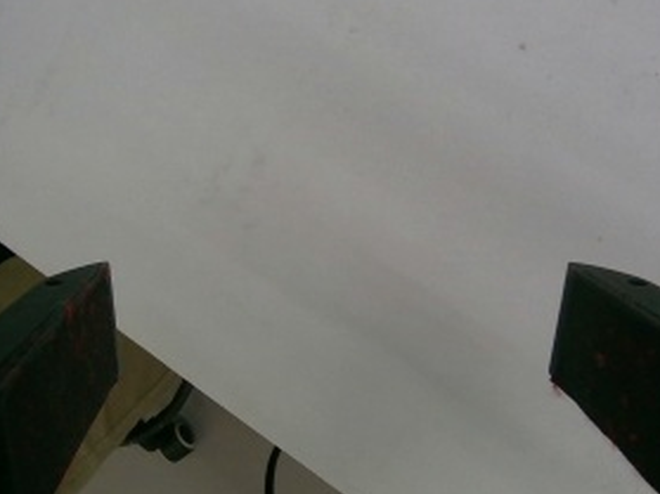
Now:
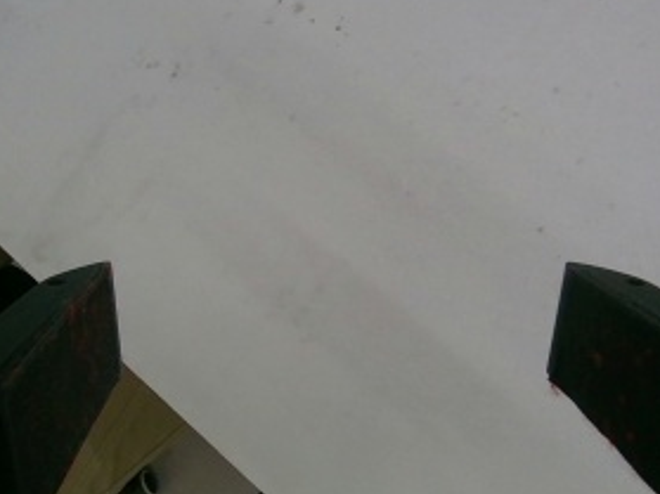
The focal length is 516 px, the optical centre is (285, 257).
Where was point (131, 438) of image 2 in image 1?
[126, 379]
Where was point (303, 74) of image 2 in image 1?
out of view
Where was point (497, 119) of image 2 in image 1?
out of view
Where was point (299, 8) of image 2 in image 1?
out of view
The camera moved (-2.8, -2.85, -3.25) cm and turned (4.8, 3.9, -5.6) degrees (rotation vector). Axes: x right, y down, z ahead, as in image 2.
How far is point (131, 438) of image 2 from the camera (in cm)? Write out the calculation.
Match in image 1: (126, 379)
Lens distortion: small
With the camera's turn undone = (126, 379) rotated by (-4.8, -3.9, 5.6) degrees = (69, 410)
Parallax in x = 69 - 131 = -62 px
Pixels from centre = 69 - 285 = -216 px
Depth = (focal length * move right - pixels from centre * move ahead) / parallax = (516 * (-2.8) - (-216) * (-3.25)) / (-62) = (-1444.8 - 702) / (-62) = -2146.8 / (-62) = 34.6 cm
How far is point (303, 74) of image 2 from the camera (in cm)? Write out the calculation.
Match in image 1: out of view, so can't triangulate
Estimated depth ~ 24.8 cm
